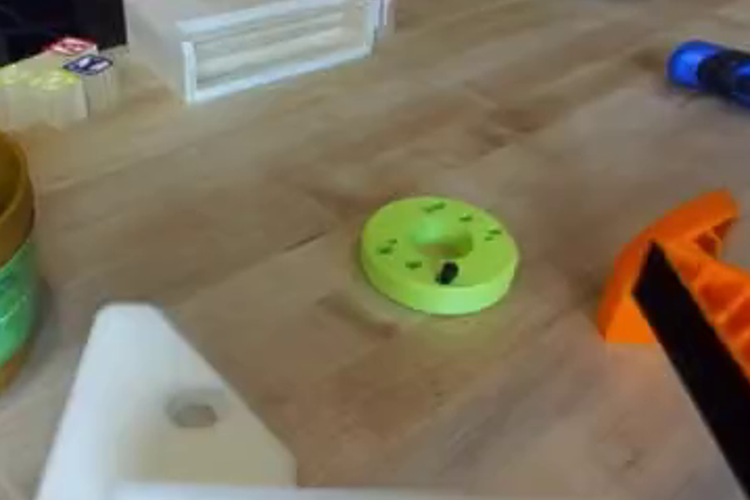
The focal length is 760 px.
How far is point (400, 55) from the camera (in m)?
0.698
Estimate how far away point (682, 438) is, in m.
0.364
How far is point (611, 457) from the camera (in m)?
0.354
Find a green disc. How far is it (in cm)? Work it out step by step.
Pixel: (437, 247)
Opposite edges: (363, 240), (514, 271)
Span in pixels = sqrt((514 - 363)^2 + (271 - 240)^2) = 154 px
Actual span: about 8.7 cm
Depth = focal length * actual span / span in pixels = 760 * 8.7 / 154 = 42.9 cm
